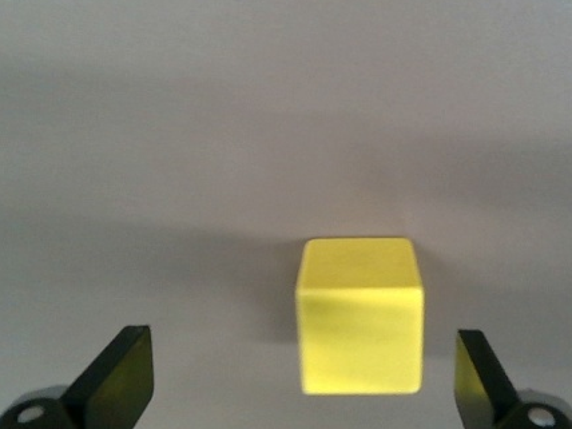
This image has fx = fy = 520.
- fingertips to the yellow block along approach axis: 47 millimeters
